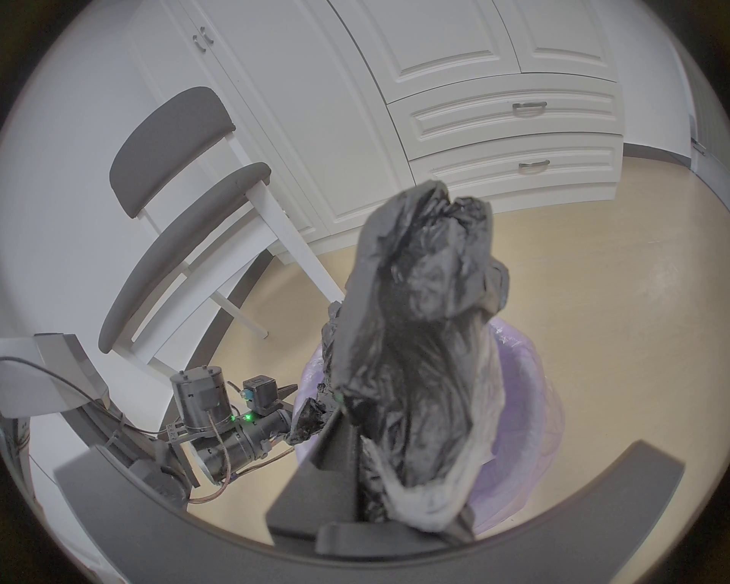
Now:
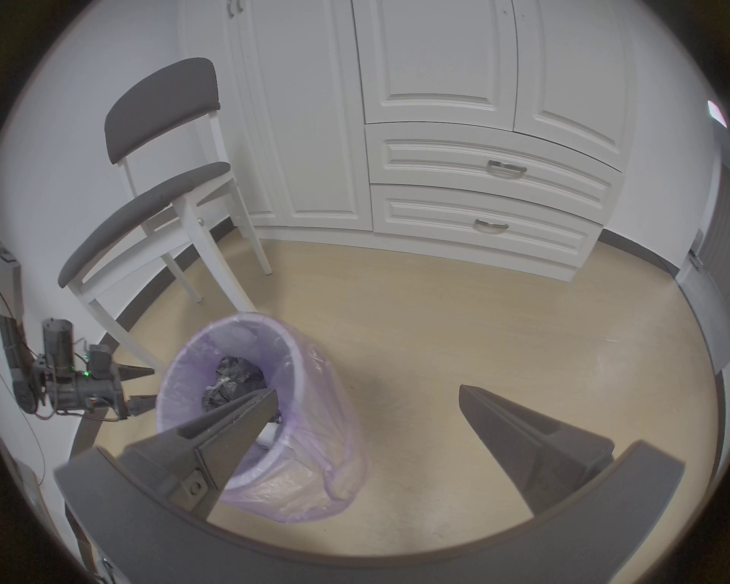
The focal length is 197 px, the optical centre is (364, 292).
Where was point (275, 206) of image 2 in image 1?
[313, 219]
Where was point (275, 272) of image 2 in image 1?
[336, 281]
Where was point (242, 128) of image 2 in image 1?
[257, 152]
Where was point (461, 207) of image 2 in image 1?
[502, 156]
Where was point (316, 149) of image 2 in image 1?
[342, 145]
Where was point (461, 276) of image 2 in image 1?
[524, 224]
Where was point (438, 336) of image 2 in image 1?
[536, 282]
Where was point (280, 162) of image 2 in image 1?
[307, 172]
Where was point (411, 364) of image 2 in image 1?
[527, 316]
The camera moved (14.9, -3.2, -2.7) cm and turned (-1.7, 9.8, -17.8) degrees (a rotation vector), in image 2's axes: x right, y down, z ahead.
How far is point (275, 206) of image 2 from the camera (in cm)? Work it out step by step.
Same point in image 1: (313, 219)
Lens distortion: too large to triangulate
Depth ≈ 76.9 cm
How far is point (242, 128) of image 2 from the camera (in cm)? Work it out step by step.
Same point in image 1: (257, 152)
Lens distortion: too large to triangulate
Depth ≈ 52.9 cm
